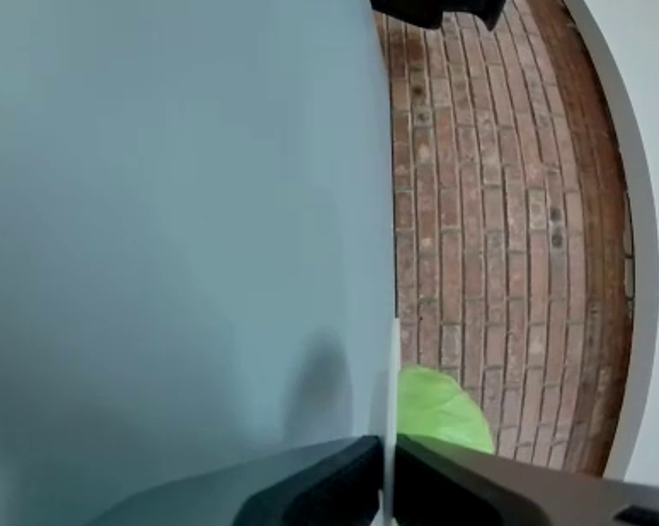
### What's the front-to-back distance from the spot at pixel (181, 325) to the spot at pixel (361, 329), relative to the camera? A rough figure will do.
How much farther the spot at pixel (361, 329) is than the spot at pixel (181, 325) from the camera: 9 inches.

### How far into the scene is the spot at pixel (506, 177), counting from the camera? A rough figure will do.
The depth of the spot at pixel (506, 177) is 22 inches.

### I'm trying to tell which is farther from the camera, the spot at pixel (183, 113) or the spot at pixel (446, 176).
For the spot at pixel (183, 113) versus the spot at pixel (446, 176), the deeper object is the spot at pixel (446, 176).

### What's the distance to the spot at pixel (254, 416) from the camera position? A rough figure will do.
The picture puts the spot at pixel (254, 416) at a depth of 4 inches.

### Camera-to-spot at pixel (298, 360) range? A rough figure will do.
The camera sees the spot at pixel (298, 360) at a depth of 6 inches.

